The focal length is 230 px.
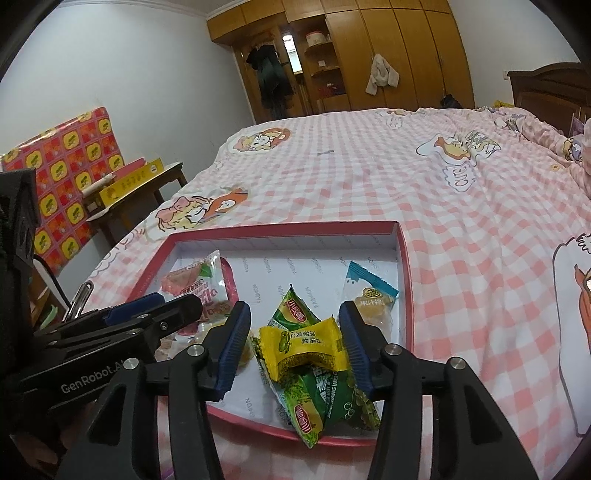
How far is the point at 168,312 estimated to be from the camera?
0.388 feet

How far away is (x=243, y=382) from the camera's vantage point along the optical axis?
0.151m

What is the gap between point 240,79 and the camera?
2.592 metres

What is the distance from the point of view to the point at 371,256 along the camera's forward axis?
0.672 ft

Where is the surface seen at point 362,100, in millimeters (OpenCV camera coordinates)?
(760, -1687, 2124)

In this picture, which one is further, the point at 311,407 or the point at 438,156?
the point at 438,156

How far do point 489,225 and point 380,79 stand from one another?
2542 millimetres

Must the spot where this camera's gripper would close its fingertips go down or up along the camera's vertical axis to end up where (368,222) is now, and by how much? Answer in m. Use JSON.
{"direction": "up", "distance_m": 0.059}

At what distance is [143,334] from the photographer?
8.2 centimetres

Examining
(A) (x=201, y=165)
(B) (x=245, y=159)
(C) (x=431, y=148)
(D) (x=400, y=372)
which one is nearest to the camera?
(D) (x=400, y=372)

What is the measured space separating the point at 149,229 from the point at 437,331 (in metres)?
0.541

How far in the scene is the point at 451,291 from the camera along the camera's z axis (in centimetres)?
15.4

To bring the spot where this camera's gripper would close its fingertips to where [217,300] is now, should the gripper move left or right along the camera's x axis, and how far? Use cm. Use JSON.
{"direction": "left", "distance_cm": 6.7}

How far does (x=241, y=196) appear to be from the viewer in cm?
44.1

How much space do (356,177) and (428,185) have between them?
0.147 m

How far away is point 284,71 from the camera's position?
225.0 cm

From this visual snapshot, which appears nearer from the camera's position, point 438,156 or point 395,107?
point 438,156

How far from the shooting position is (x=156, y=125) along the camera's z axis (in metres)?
1.420

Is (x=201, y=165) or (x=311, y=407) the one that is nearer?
(x=311, y=407)

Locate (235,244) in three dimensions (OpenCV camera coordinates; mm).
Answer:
(-70, -5, 256)

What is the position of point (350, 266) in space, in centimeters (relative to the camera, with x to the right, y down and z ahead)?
(4.0, 1.3, 16.3)

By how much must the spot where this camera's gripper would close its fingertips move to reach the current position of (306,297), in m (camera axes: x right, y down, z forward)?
(0.008, 0.006, 0.064)

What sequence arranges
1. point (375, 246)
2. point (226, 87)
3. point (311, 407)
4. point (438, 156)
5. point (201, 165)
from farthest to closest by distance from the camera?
1. point (226, 87)
2. point (201, 165)
3. point (438, 156)
4. point (375, 246)
5. point (311, 407)

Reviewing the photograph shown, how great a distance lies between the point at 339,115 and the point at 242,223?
0.914 meters

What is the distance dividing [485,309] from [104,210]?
4.371ft

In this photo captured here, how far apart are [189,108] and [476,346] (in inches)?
98.98

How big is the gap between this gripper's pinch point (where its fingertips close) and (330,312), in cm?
5.6
